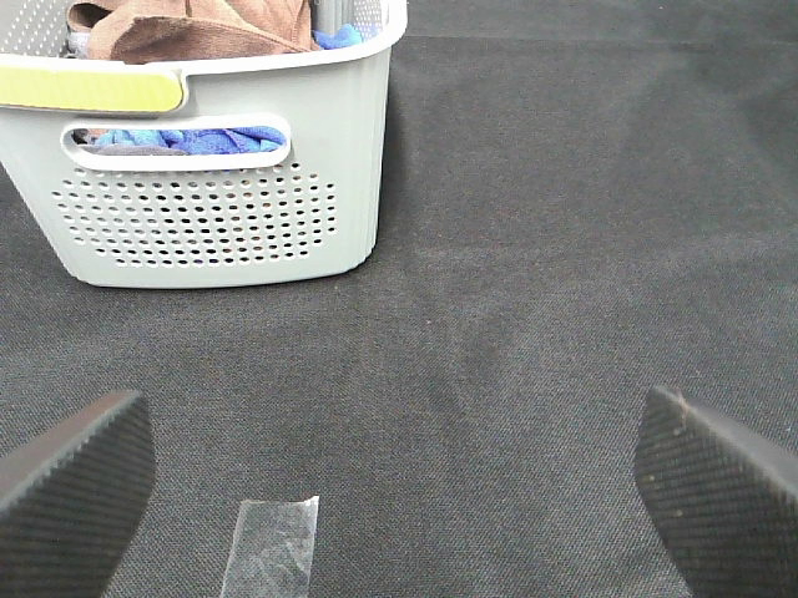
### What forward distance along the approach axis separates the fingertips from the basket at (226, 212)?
I'd say 27.6 cm.

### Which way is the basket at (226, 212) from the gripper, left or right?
It's left for the basket at (226, 212).

